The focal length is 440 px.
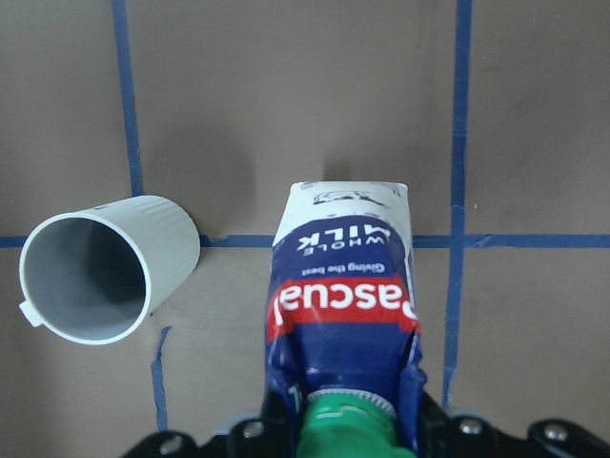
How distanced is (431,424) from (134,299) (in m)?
0.271

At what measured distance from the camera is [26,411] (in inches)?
16.13

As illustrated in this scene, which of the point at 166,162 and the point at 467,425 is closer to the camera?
the point at 467,425

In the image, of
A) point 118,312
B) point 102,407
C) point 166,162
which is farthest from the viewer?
point 102,407

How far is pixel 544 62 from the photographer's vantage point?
0.970 feet

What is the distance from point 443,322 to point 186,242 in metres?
0.204

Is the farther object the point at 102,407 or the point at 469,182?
the point at 102,407

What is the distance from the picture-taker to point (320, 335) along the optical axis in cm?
13.1

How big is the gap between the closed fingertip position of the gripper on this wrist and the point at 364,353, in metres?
0.038

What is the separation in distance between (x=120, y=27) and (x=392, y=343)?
311mm

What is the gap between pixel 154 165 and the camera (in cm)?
34.4

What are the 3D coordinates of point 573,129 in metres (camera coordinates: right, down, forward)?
(0.182, -0.068, 0.303)

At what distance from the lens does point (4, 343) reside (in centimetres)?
39.7

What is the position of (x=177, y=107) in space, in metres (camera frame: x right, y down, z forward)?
(-0.097, -0.091, 0.331)

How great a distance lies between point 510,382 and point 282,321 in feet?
0.931

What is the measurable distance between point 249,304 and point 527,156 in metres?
0.236

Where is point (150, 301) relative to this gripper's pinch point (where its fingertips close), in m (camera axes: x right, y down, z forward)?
(-0.105, -0.015, 0.103)

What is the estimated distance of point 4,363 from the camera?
0.401m

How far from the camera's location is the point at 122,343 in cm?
38.1

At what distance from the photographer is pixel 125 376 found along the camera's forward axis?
388 millimetres

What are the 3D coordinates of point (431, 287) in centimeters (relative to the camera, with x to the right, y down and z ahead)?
(9.5, 4.5, 33.8)

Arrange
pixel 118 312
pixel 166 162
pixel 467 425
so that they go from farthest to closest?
pixel 166 162 → pixel 118 312 → pixel 467 425

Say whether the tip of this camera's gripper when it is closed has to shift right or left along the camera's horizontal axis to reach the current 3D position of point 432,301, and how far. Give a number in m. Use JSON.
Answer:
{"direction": "right", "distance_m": 0.084}

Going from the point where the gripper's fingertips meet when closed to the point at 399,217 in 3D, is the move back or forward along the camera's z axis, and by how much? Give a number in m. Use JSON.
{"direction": "forward", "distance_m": 0.036}

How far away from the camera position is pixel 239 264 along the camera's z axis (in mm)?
353

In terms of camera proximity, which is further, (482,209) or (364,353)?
(482,209)

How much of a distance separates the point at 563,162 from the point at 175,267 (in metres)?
0.277
